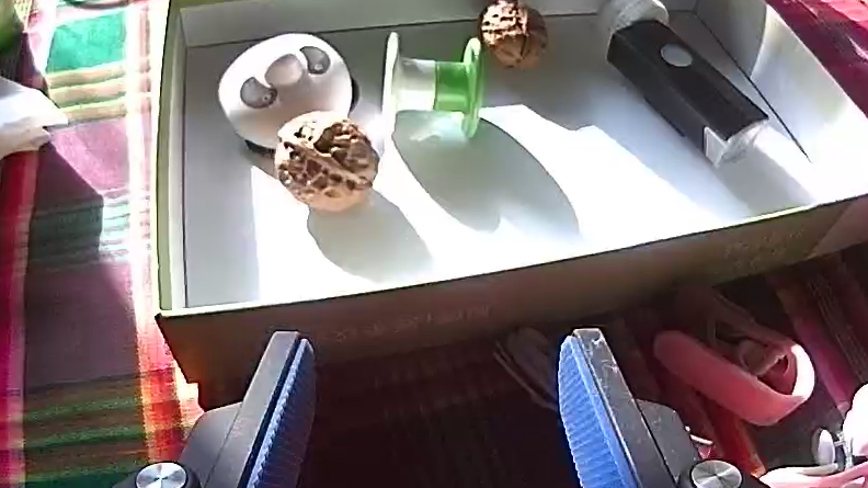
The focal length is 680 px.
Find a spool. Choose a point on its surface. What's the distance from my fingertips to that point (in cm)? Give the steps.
Where the fingertips would meet: pixel (431, 352), depth ≈ 13.1 cm
Spool: pixel (432, 86), depth ≈ 21.6 cm
Ahead = object depth - fingertip depth = 21.6 - 13.1 = 8.5 cm
Right of the fingertips ≈ 0.0 cm
Down from the fingertips ≈ -6.4 cm
Straight-line distance = √(ahead² + right² + down²) = √(8.5² + 0.0² + (-6.4)²) = 10.6 cm
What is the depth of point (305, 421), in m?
0.106
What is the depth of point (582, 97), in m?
0.253
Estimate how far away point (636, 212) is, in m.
0.217
